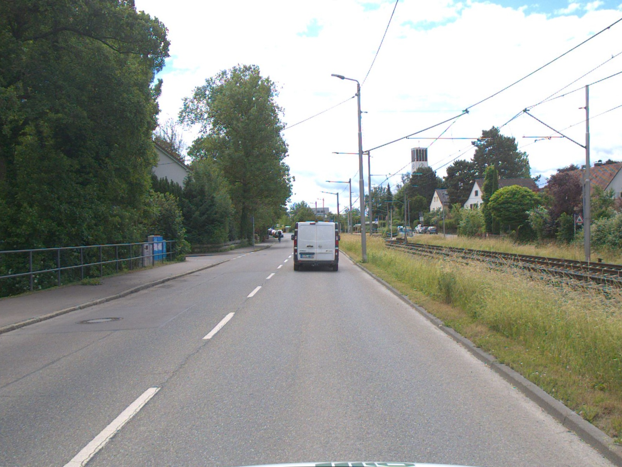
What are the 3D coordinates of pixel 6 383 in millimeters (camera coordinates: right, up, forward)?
(-3290, -1538, 6899)

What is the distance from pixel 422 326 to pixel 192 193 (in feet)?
153

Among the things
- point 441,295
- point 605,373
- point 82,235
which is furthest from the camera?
point 82,235

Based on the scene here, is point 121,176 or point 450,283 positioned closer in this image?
point 450,283

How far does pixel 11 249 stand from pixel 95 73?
233 inches

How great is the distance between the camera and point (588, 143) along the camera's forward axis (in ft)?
103

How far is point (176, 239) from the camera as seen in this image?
119ft

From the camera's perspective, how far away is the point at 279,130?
230ft

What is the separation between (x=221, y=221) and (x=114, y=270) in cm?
2833

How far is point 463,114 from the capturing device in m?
31.5

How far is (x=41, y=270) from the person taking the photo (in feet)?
67.6

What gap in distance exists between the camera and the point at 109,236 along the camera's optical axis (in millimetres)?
26433

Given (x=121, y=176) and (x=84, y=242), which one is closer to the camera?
(x=84, y=242)

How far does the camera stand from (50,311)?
13404 mm

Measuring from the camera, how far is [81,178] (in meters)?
21.8

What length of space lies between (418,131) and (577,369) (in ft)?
85.2

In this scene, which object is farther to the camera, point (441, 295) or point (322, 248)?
point (322, 248)

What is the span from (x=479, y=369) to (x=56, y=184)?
1772 cm

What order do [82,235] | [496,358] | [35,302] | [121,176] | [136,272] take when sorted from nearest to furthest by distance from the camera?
1. [496,358]
2. [35,302]
3. [82,235]
4. [136,272]
5. [121,176]

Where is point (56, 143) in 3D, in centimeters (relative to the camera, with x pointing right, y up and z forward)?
(-977, 331, 2452)

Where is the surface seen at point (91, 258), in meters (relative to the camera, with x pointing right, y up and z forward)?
(-8.85, -0.97, 25.63)

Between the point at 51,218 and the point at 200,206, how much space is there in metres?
32.4

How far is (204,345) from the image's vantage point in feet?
28.4
